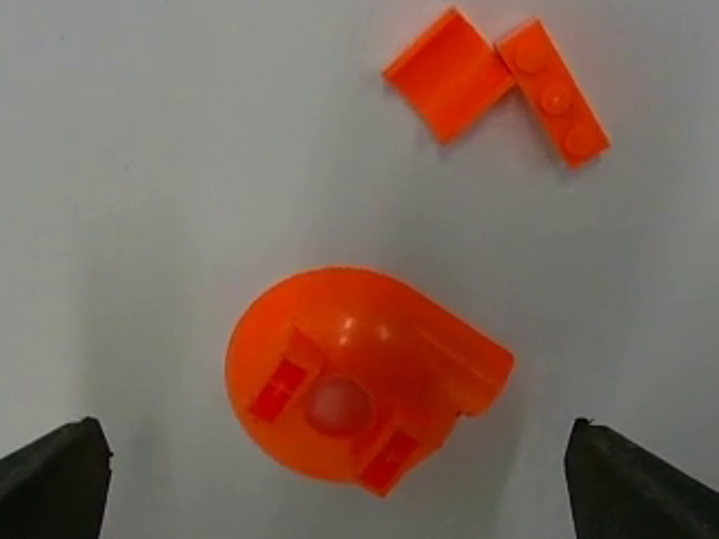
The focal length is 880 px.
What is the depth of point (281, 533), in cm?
18.9
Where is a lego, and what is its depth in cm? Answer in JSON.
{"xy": [352, 375], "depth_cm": 16.0}
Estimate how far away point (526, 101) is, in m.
0.15
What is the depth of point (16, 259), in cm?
16.7
